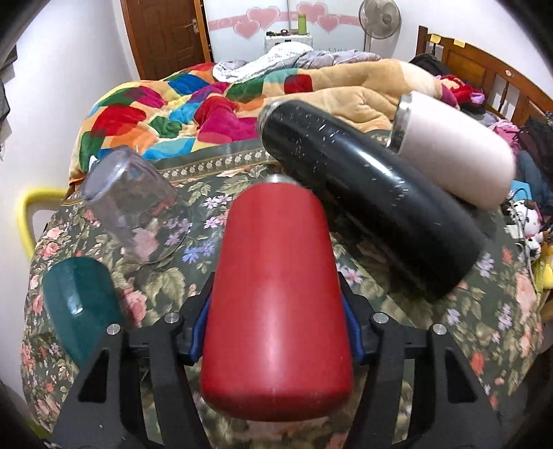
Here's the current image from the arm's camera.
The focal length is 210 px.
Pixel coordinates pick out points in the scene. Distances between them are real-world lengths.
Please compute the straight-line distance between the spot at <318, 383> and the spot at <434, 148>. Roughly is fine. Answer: 18cm
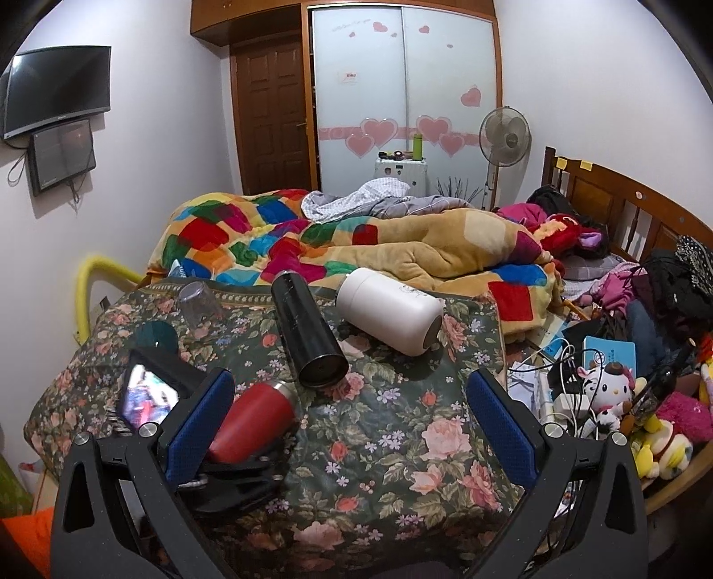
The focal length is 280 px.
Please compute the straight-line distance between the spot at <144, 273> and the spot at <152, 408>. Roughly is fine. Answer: 175cm
